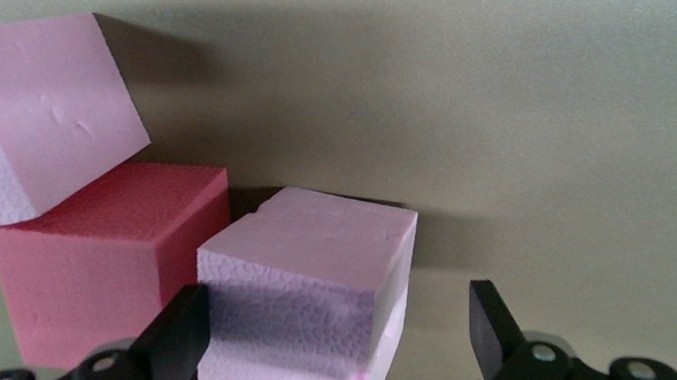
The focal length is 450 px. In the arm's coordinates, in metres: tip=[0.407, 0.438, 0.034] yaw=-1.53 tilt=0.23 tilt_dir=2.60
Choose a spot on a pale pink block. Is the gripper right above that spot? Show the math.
Pale pink block: at (306, 276)
Where the gripper would land: (339, 287)
Error right in the image ≈ -0.006 m
Error up in the image ≈ 0.021 m
Image right, in the arm's axes = (cos(yaw), sin(yaw)) = (cos(-1.53), sin(-1.53)) = (0.041, -0.999)
Image up, in the arm's axes = (-sin(yaw), cos(yaw)) = (0.999, 0.041)
Move = error right × image right + error up × image up = -0.006 × (0.041, -0.999) + 0.021 × (0.999, 0.041) = (0.021, 0.007) m
New position = tip + move = (0.407, 0.438) + (0.021, 0.007) = (0.428, 0.445) m
Distance to move = √(0.021² + 0.007²) = 0.022 m
Lined up (within 0.02 m)? 0.022 ≥ 0.02, so no
